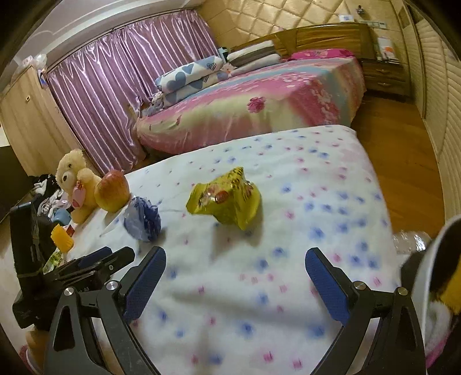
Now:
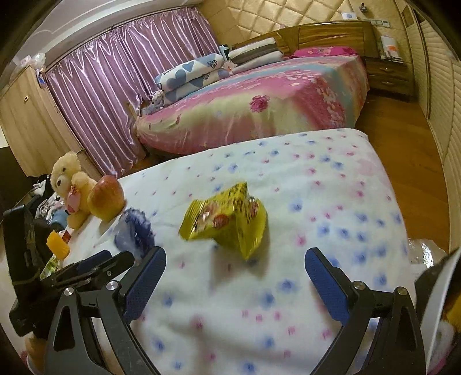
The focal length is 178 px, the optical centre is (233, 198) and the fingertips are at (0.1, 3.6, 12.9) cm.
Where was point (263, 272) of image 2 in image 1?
[258, 242]
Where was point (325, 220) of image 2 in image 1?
[310, 198]
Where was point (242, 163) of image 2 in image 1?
[239, 156]
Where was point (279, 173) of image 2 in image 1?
[272, 163]
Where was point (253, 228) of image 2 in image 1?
[249, 205]
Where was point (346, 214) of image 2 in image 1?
[329, 193]
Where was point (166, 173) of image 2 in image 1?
[169, 168]
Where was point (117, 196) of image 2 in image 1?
[123, 189]
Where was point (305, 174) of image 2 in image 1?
[295, 163]
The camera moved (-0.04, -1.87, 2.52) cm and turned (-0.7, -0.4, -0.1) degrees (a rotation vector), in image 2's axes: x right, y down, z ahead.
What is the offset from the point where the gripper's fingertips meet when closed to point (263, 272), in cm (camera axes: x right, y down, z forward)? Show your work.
Match in image 1: (258, 242)
Lens distortion: too large to triangulate
Depth ≈ 11.8 cm
Right of the camera ≈ 2.1 cm
Down from the camera ≈ 5.3 cm
From the fingertips = (right, down, depth) - fingertips = (2.1, 5.3, 11.8) - (0.1, 3.6, 12.9) = (2.0, 1.7, -1.1) cm
Between the fingers? maybe
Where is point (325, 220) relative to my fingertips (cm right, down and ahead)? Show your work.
Match in image 1: (310, 198)
Lens distortion: too large to triangulate
Depth ≈ 12.6 cm
Right of the camera ≈ 7.2 cm
Down from the camera ≈ 1.7 cm
From the fingertips = (right, down, depth) - fingertips = (7.2, 1.7, 12.6) - (0.1, 3.6, 12.9) = (7.1, -1.9, -0.3) cm
Between the fingers? no
